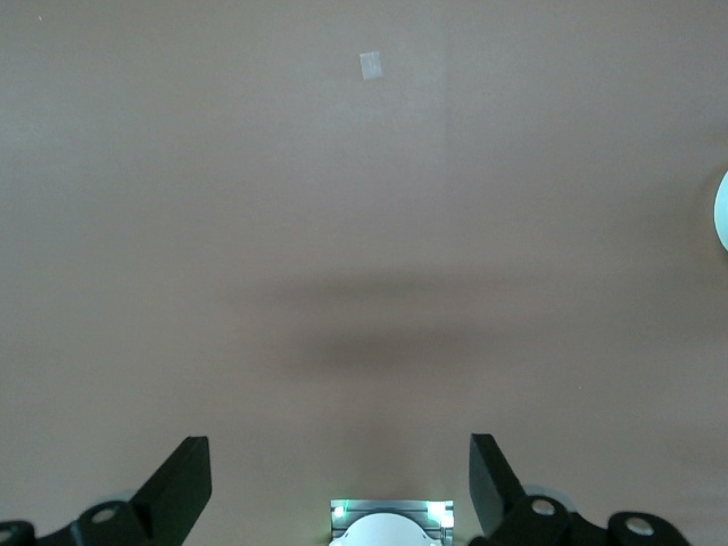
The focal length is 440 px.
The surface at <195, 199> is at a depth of 24 inches.
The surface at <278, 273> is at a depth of 24 inches.
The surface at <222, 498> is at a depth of 28 inches.
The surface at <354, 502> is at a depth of 28 inches.
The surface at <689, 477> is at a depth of 26 inches.
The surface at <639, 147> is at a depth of 22 inches.
